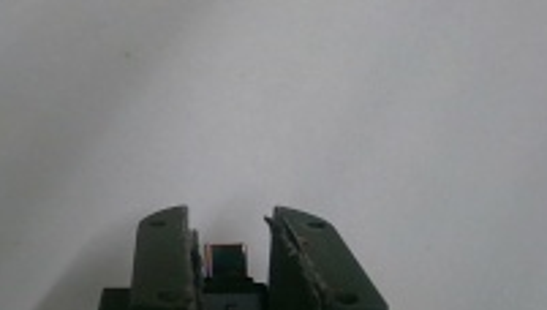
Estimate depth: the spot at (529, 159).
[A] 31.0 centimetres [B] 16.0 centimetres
B
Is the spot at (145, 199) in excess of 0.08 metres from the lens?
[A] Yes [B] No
A
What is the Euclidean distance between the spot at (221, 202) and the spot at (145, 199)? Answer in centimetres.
1.7 centimetres.
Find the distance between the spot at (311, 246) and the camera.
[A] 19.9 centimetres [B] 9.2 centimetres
B
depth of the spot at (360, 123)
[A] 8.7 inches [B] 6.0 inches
B
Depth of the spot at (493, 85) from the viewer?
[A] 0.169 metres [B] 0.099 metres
A
